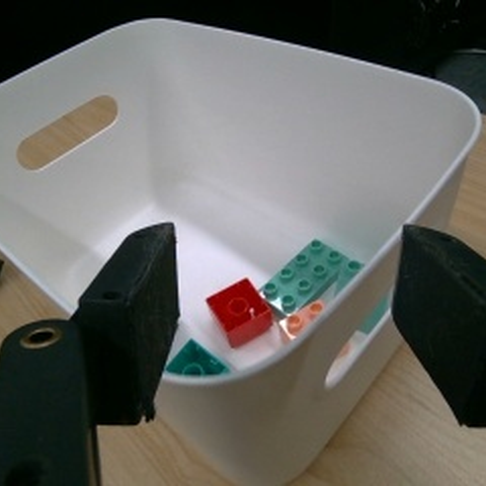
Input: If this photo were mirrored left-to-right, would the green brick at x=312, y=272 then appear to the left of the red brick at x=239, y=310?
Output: Yes
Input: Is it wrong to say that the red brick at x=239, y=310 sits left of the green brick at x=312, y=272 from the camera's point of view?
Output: No
